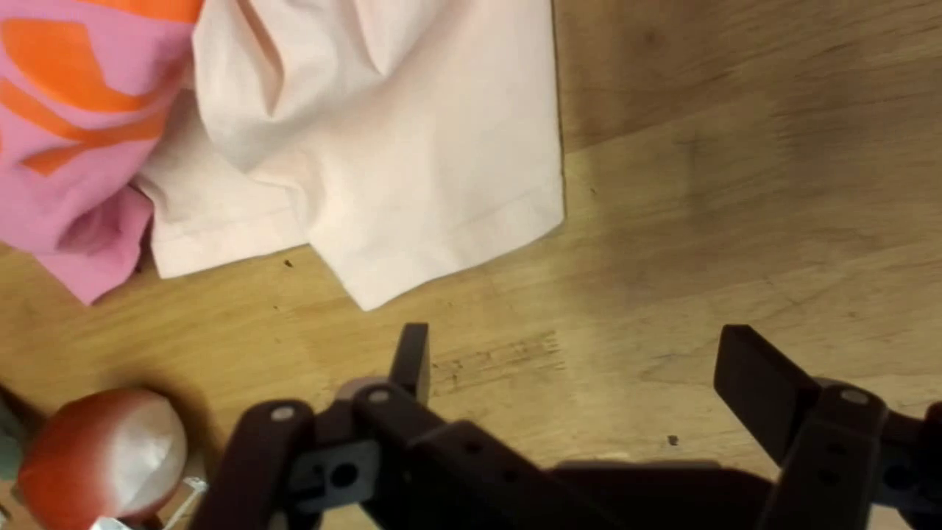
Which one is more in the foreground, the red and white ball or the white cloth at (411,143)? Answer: white cloth
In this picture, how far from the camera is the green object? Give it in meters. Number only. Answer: 0.334
